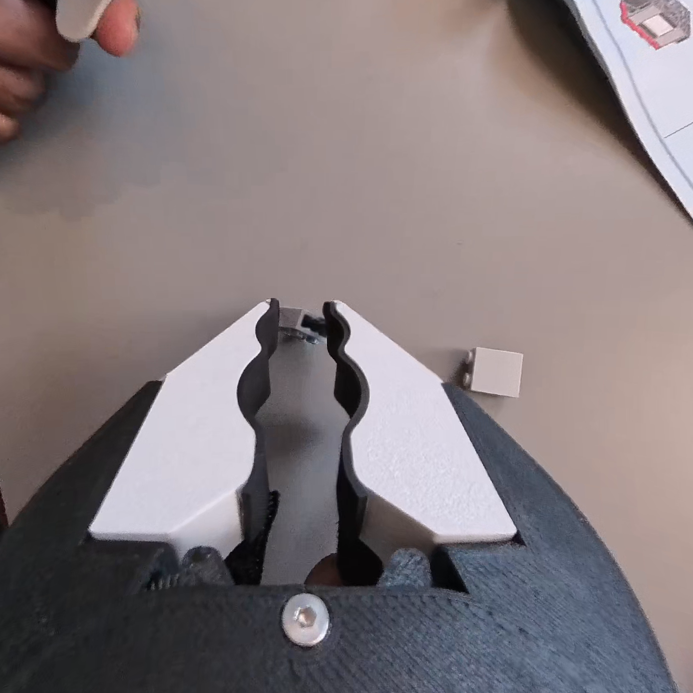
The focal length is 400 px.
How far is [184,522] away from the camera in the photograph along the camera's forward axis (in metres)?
0.063

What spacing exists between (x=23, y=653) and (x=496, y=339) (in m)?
0.156

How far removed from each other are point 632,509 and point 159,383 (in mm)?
163

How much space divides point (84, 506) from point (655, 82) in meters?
0.228

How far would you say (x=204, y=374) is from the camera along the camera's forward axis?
0.094m

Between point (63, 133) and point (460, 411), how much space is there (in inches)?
8.60

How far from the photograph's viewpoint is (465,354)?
6.36 inches

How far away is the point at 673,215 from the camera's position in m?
0.166

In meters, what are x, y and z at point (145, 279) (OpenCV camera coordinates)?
(-0.090, -0.030, 0.170)

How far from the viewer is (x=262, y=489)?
0.076 metres

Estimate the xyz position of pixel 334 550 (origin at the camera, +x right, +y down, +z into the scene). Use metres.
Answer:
(-0.005, 0.077, 0.153)

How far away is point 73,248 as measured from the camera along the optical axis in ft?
0.566

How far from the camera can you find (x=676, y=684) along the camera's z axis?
14.5cm

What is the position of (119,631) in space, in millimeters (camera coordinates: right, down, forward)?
(-28, 35, 47)

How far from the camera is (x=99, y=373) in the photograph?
165 mm

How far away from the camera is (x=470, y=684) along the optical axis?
0.047 metres

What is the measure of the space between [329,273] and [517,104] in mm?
105
